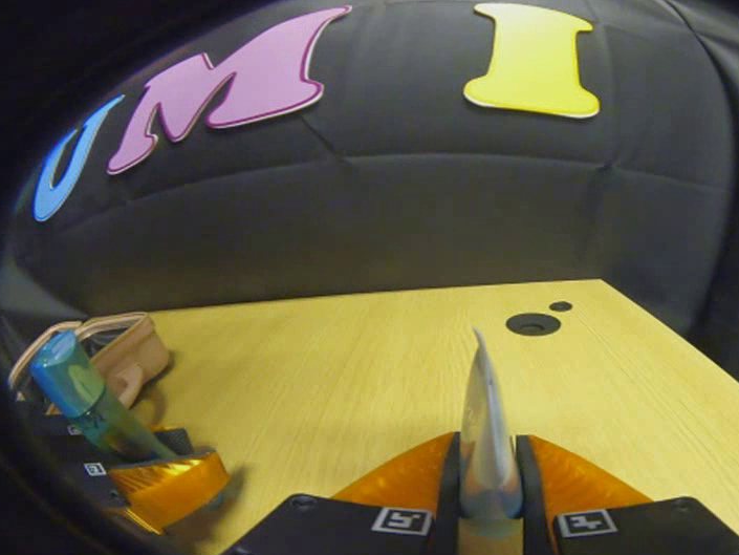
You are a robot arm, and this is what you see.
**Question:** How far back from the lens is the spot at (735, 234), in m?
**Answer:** Depth: 0.254 metres.

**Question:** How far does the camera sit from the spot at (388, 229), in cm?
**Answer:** It's roughly 39.3 centimetres from the lens.

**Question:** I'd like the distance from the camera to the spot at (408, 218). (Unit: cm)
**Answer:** Estimated at 38.2 centimetres.

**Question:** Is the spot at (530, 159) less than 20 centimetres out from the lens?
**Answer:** No

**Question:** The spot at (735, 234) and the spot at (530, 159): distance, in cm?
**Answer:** About 42.9 centimetres apart.

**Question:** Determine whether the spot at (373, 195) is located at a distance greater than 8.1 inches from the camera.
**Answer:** Yes

